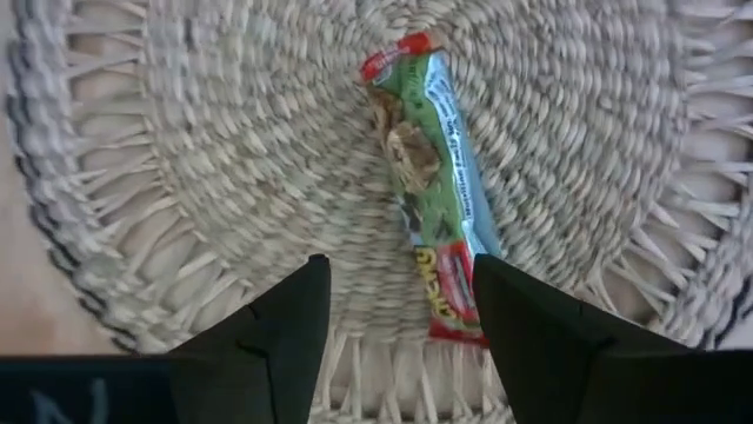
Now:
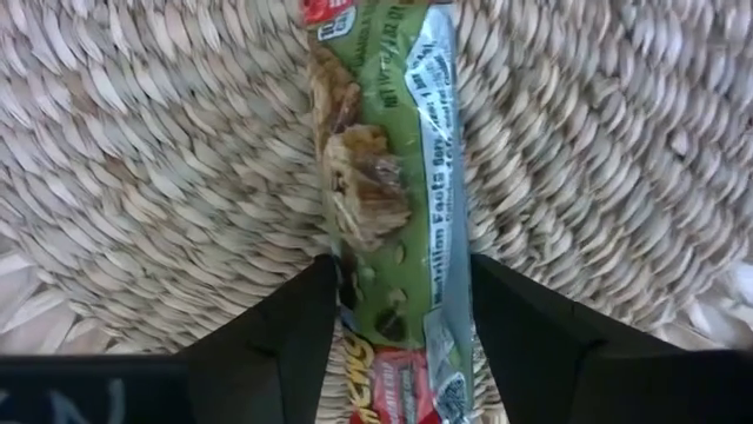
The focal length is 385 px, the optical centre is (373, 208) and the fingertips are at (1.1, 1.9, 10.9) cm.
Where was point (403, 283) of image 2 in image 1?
[445, 204]
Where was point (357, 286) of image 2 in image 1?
[418, 215]
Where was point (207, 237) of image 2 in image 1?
[323, 219]
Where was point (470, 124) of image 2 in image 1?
[469, 118]
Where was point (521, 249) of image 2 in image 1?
[523, 189]
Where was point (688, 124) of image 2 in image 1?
[607, 91]
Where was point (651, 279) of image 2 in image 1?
[618, 194]
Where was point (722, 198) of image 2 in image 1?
[648, 132]
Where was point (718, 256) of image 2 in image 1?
[659, 169]
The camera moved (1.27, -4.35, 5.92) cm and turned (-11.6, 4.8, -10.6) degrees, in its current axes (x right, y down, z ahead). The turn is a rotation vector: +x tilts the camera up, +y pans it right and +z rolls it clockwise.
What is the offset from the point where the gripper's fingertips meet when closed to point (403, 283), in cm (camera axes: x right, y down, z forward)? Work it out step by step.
Match in image 1: (445, 204)
Lens distortion: small
Without the rotation = (445, 204) rotated by (11.6, -4.8, 10.6) degrees = (420, 136)
Shift in y = 136 − 283 = -147 px
Pixels from centre = 136 − 208 = -72 px
Depth = (focal length × move down − pixels from centre × move ahead) / shift = (385 × (-4.35) − (-72) × 5.92) / (-147) = (-1674.75 − (-426.24)) / (-147) = -1248.51 / (-147) = 8.5 cm
Right of the camera = (x − centre x) × depth / focal length = (403 − 373) × 8.5 / 385 = 0.7 cm
Down from the camera = (y − centre y) × depth / focal length = (283 − 208) × 8.5 / 385 = 1.7 cm
Offset = (right, down, depth) − fingertips = (0.7, 1.7, 8.5) − (1.1, 1.9, 10.9) = (-0.4, -0.2, -2.4) cm
If I closed now, would that point be between the fingertips? maybe
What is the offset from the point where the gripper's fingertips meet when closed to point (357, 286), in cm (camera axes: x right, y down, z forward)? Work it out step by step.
Match in image 1: (418, 215)
Lens distortion: small
Without the rotation = (418, 215) rotated by (11.6, -4.8, 10.6) degrees = (391, 142)
Shift in y = 142 − 286 = -144 px
Pixels from centre = 142 − 208 = -66 px
Depth = (focal length × move down − pixels from centre × move ahead) / shift = (385 × (-4.35) − (-66) × 5.92) / (-144) = (-1674.75 − (-390.72)) / (-144) = -1284.03 / (-144) = 8.9 cm
Right of the camera = (x − centre x) × depth / focal length = (357 − 373) × 8.9 / 385 = -0.4 cm
Down from the camera = (y − centre y) × depth / focal length = (286 − 208) × 8.9 / 385 = 1.8 cm
Offset = (right, down, depth) − fingertips = (-0.4, 1.8, 8.9) − (1.1, 1.9, 10.9) = (-1.5, -0.1, -2.0) cm
If I closed now, would that point be between the fingertips? yes
